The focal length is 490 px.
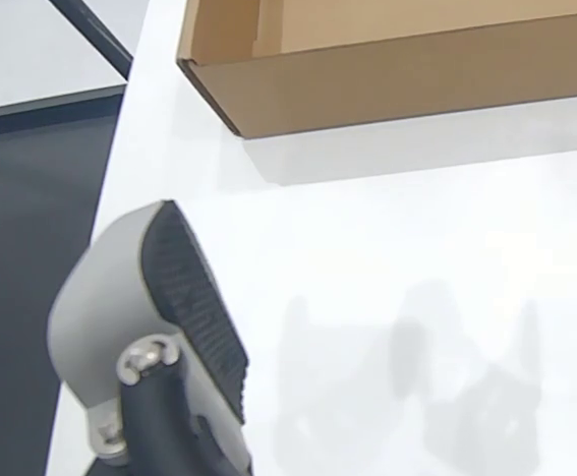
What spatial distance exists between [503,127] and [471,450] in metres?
0.167

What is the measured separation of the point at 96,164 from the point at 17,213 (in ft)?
0.315

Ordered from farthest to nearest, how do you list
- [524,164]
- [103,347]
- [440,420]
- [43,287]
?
1. [43,287]
2. [524,164]
3. [440,420]
4. [103,347]

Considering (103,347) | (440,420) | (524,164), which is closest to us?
(103,347)

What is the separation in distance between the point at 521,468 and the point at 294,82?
0.209 meters

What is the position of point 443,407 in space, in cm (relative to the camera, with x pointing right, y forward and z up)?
(6.9, 21.3, -7.7)

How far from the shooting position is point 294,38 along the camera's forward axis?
0.318 metres

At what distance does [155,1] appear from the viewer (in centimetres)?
37.9

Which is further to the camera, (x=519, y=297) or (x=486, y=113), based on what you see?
(x=486, y=113)

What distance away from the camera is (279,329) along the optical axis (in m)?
0.252

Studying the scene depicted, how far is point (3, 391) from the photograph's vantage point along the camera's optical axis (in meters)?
0.492

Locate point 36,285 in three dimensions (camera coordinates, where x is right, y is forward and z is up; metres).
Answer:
(-0.242, 0.530, -0.046)

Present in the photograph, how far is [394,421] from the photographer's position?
0.218 meters

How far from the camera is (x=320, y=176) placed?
0.276 metres

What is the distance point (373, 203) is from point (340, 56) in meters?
0.078

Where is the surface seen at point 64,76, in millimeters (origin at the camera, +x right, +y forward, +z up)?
(-445, 1068, 325)

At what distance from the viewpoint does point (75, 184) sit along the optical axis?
1.864 feet

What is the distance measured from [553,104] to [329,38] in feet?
0.481

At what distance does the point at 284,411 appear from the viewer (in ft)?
0.776

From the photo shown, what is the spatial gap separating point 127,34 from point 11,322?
751mm

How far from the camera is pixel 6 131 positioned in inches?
25.00

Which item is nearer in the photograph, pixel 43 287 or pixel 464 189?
pixel 464 189

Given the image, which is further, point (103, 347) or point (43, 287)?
point (43, 287)
